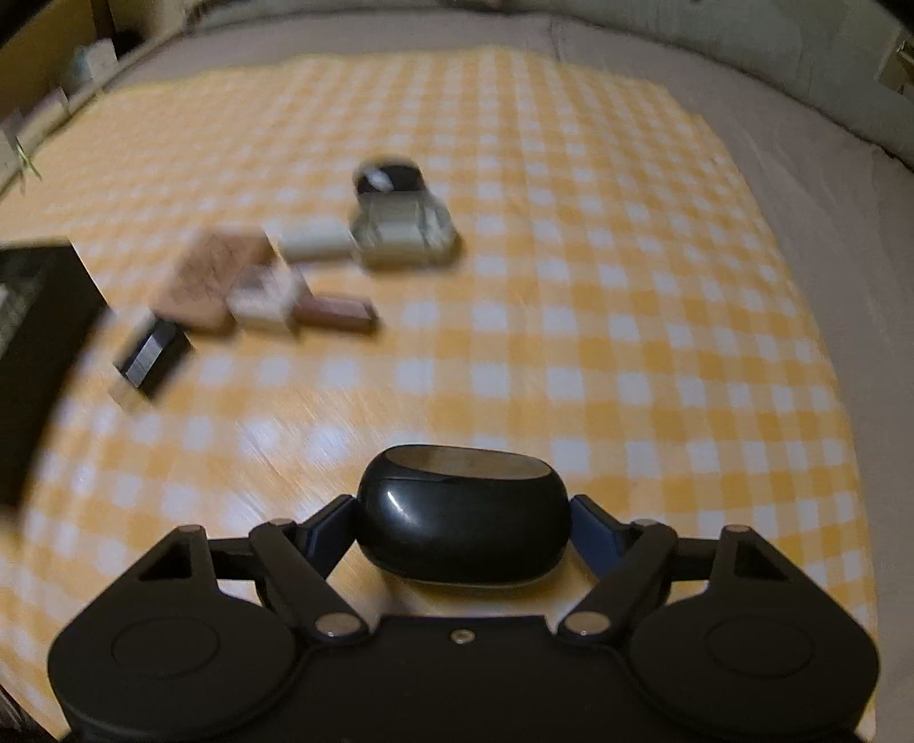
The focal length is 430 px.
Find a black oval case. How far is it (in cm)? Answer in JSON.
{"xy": [463, 514], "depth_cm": 12.5}
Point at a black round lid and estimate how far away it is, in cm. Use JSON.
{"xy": [388, 177], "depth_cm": 27.4}
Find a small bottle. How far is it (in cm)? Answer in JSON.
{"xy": [303, 303], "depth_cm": 22.3}
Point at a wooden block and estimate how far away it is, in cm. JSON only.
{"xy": [211, 274], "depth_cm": 23.1}
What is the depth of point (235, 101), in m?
0.382
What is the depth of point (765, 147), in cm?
41.2
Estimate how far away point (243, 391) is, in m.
0.213
